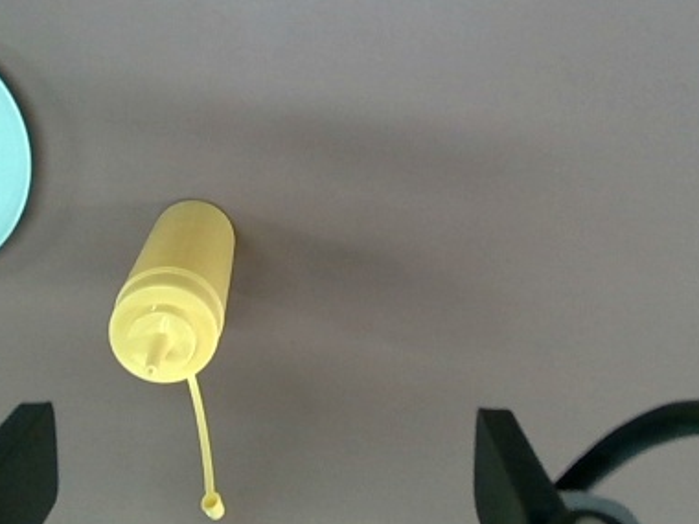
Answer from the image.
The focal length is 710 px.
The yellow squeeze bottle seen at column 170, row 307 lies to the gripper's left.
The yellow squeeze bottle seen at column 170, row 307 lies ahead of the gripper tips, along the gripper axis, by 9.4 in.
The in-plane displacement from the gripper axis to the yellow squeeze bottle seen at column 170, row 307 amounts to 2.8 in to the left and 2.0 in down.
